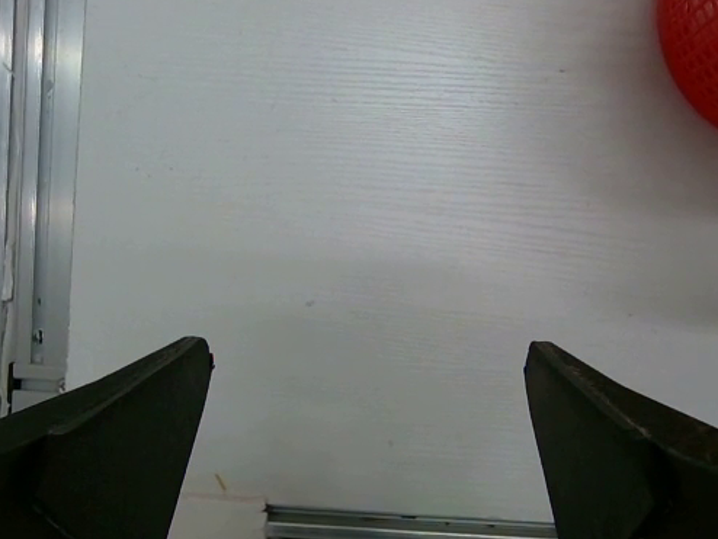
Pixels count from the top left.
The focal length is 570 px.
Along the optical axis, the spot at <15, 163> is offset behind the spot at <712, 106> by 6.3 cm.
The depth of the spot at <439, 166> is 36.0 cm.
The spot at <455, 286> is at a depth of 36.2 cm.
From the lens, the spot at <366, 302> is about 36.4 cm away.
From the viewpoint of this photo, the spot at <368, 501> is 36.7 cm away.
